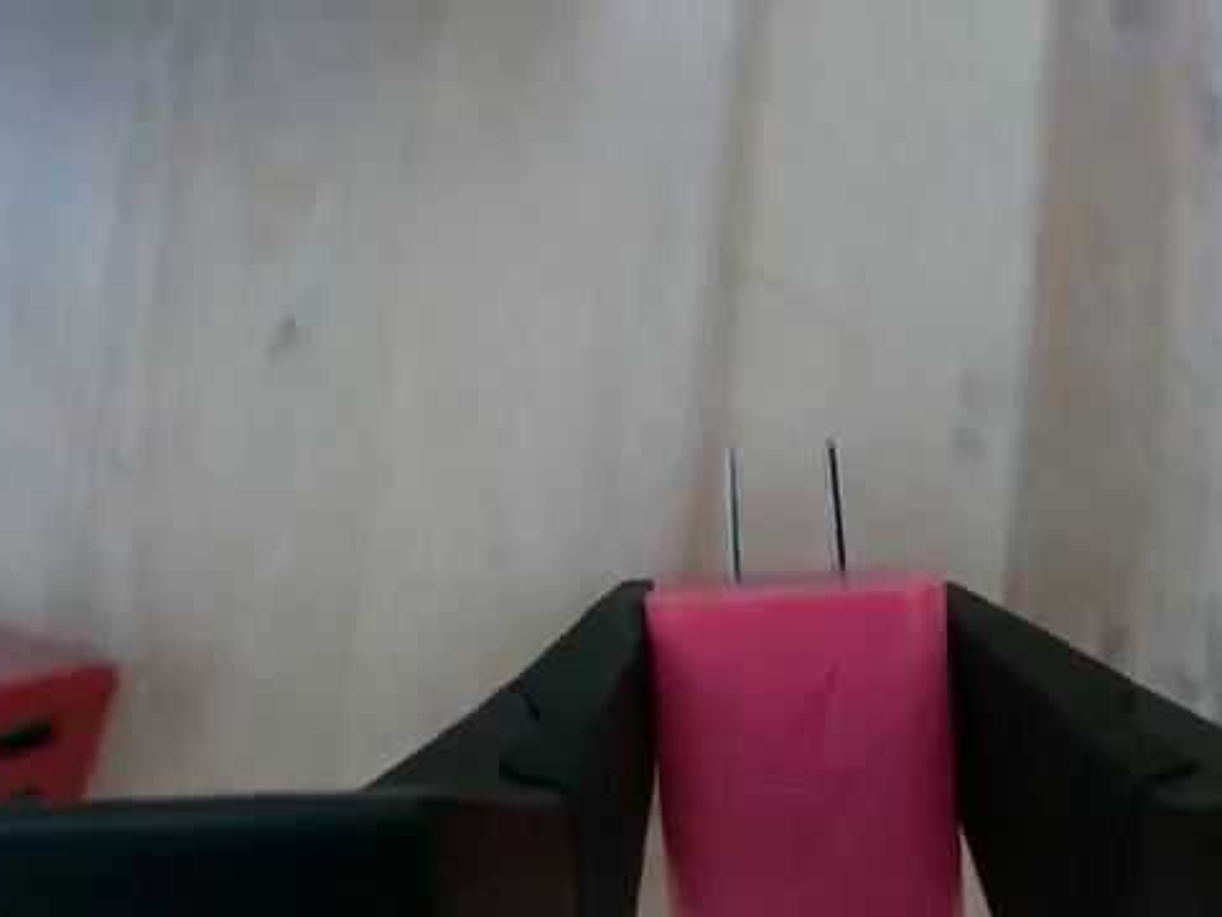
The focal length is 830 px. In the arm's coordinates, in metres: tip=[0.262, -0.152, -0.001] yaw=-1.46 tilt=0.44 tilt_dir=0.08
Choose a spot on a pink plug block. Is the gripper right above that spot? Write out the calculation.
Pink plug block: at (798, 727)
Going straight down, the gripper lands at: (785, 611)
Error right in the image ~ -0.001 m
Error up in the image ~ -0.010 m
Image right, in the arm's axes = (cos(yaw), sin(yaw)) = (cos(-1.46), sin(-1.46)) = (0.111, -0.994)
Image up, in the arm's axes = (-sin(yaw), cos(yaw)) = (0.994, 0.111)
Move = error right * image right + error up * image up = -0.001 * (0.111, -0.994) + (-0.010) * (0.994, 0.111) = (-0.010, 0.000) m
Goal = tip + move = (0.262, -0.152) + (-0.010, 0.000) = (0.252, -0.152) m
Distance to move = sqrt((-0.010)**2 + 0.000**2) = 0.010 m
Lined up (within 0.02 m)? 0.010 < 0.02, so yes
